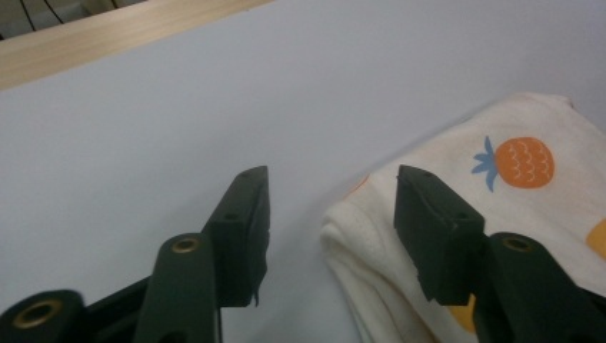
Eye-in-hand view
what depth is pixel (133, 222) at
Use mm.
132 millimeters
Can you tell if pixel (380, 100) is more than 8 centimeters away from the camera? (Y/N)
Y
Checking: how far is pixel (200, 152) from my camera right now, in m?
0.154 meters
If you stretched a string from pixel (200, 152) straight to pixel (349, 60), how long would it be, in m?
0.112 meters
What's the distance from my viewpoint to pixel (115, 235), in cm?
12.8 centimeters
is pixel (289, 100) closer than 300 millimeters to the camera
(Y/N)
Y
